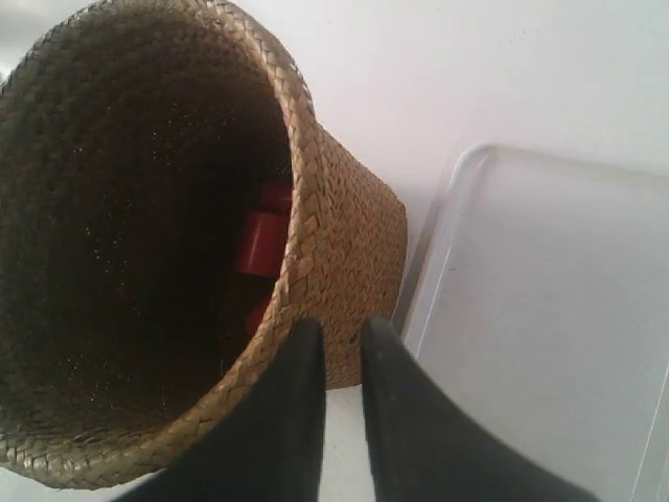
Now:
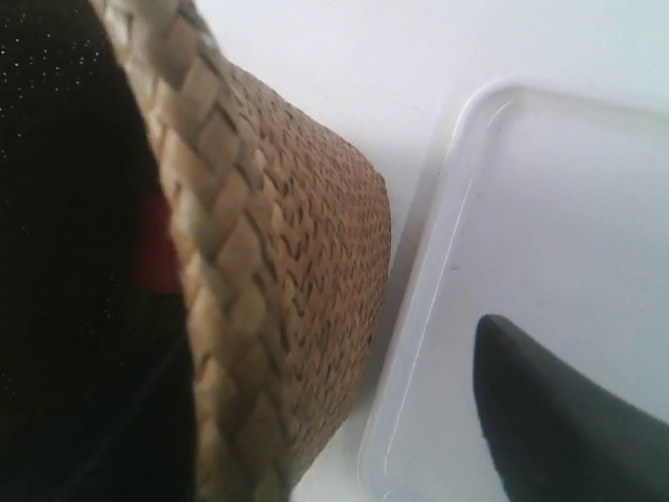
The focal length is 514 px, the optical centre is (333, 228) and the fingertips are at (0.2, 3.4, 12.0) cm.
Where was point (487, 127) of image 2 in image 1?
[472, 173]
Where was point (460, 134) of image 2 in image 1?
[456, 178]
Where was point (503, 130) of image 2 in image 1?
[483, 174]
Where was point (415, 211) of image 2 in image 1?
[425, 232]
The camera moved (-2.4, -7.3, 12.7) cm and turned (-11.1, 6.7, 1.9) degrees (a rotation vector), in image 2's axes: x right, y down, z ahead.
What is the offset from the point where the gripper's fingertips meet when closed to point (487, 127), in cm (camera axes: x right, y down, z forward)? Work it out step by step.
Same point in image 1: (472, 173)
Lens distortion: small
With the camera's turn undone = (472, 173) rotated by (11.1, -6.7, -1.9) degrees = (410, 68)
Shift in x = 410 − 487 = -77 px
Pixels from centre = 410 − 333 = 77 px
Depth = (focal length × move right − pixels from centre × move ahead) ÷ shift = (514 × (-2.4) − 77 × 12.7) ÷ (-77) = (-1233.6 − 977.9) ÷ (-77) = -2211.5 ÷ (-77) = 28.7 cm
Right of the camera = (x − centre x) × depth ÷ focal length = (487 − 333) × 28.7 ÷ 514 = 8.6 cm
Down from the camera = (y − centre y) × depth ÷ focal length = (127 − 228) × 28.7 ÷ 514 = -5.6 cm
Offset = (right, down, depth) − fingertips = (8.6, -5.6, 28.7) − (0.2, 3.4, 12.0) = (8.4, -9.0, 16.7) cm
If I closed now, would that point be between the fingertips? no
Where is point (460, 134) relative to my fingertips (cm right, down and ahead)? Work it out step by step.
Same point in image 1: (456, 178)
Lens distortion: small
With the camera's turn undone = (456, 178) rotated by (11.1, -6.7, -1.9) degrees = (394, 73)
Shift in x = 394 − 460 = -66 px
Pixels from centre = 394 − 333 = 61 px
Depth = (focal length × move right − pixels from centre × move ahead) ÷ shift = (514 × (-2.4) − 61 × 12.7) ÷ (-66) = (-1233.6 − 774.7) ÷ (-66) = -2008.3 ÷ (-66) = 30.4 cm
Right of the camera = (x − centre x) × depth ÷ focal length = (460 − 333) × 30.4 ÷ 514 = 7.5 cm
Down from the camera = (y − centre y) × depth ÷ focal length = (134 − 228) × 30.4 ÷ 514 = -5.6 cm
Offset = (right, down, depth) − fingertips = (7.5, -5.6, 30.4) − (0.2, 3.4, 12.0) = (7.3, -9.0, 18.4) cm
If I closed now, would that point be between the fingertips? no
